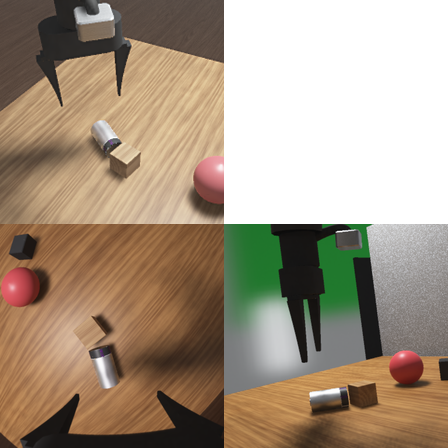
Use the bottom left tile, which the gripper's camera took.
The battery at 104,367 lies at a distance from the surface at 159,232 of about 0.254 m.
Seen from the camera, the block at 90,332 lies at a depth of 0.213 m.
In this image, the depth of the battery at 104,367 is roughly 0.219 m.
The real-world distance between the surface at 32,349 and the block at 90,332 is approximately 0.127 m.
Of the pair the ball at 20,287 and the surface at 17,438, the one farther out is the surface at 17,438.
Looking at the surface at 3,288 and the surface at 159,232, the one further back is the surface at 159,232.
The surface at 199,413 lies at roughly 0.255 m from the camera.
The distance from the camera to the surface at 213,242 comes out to 0.223 m.
